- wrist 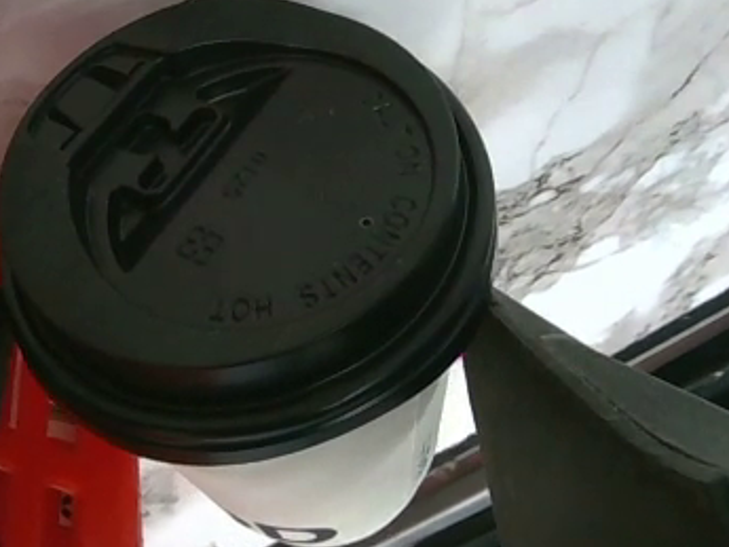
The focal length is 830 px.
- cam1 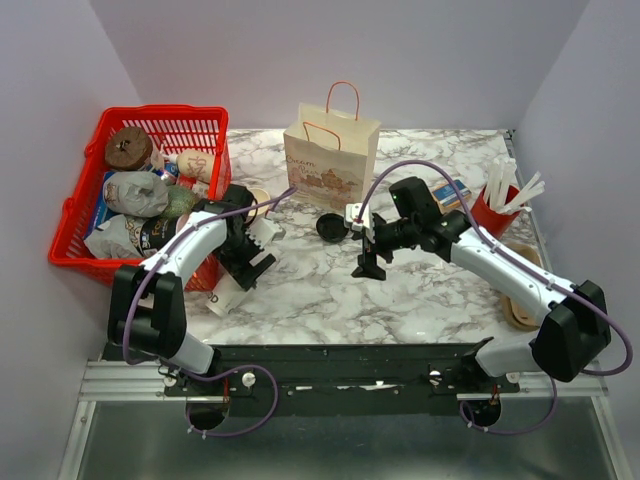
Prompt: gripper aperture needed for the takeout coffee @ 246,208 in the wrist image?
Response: 0.08 metres

